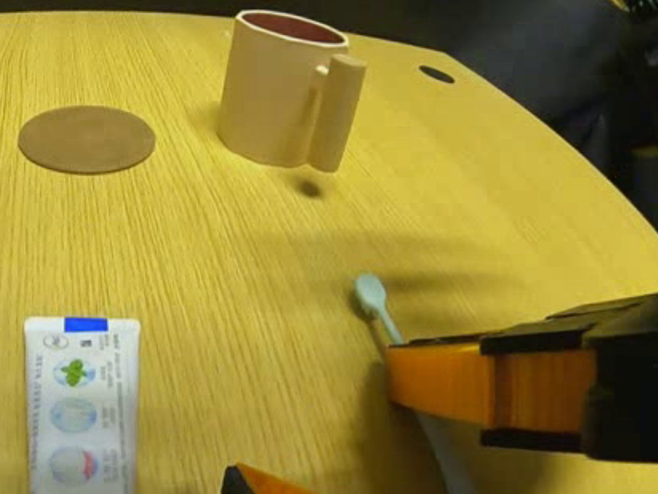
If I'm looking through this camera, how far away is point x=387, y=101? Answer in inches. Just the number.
19.0
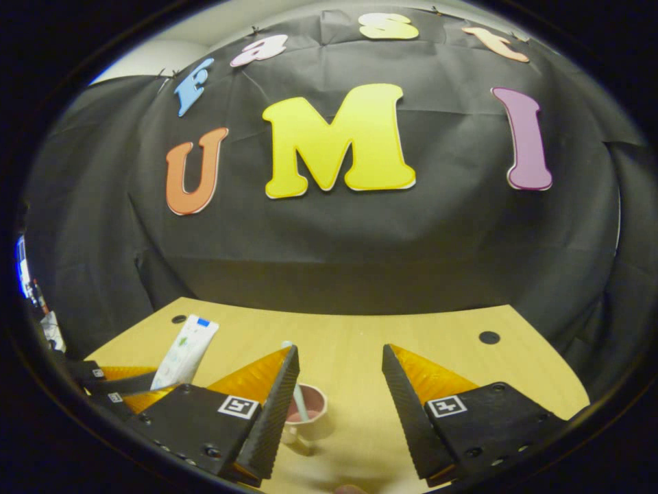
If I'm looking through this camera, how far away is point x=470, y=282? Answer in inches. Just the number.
17.5
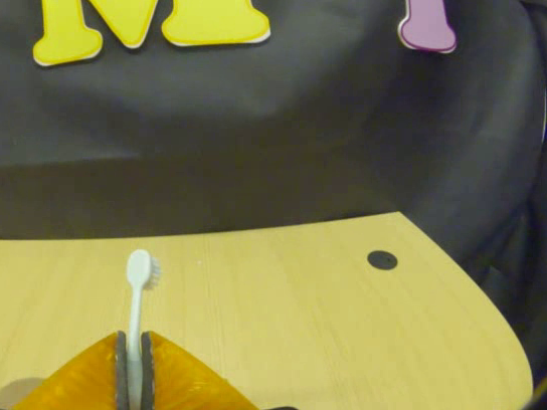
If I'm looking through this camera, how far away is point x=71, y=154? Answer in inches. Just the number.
16.1
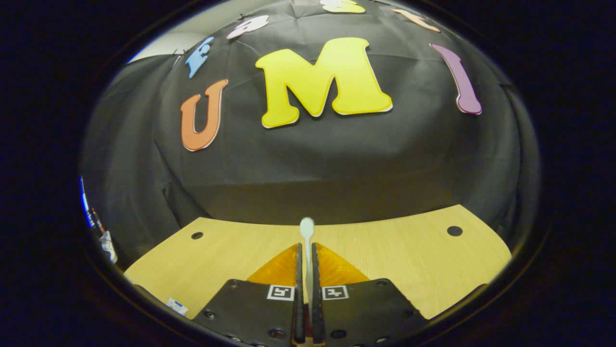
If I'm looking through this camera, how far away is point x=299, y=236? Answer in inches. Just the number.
16.1
